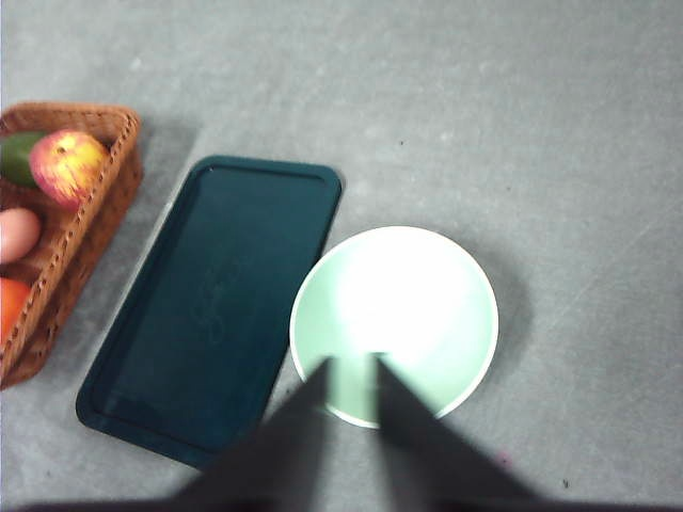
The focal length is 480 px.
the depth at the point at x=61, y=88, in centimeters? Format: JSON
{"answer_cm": 61.0}

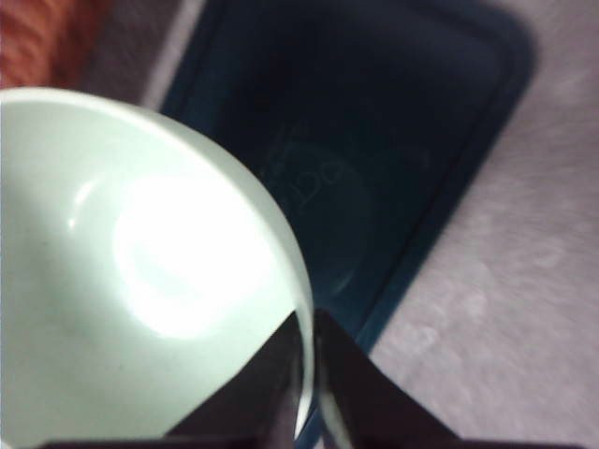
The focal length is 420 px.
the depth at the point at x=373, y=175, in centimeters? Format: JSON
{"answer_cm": 20.5}

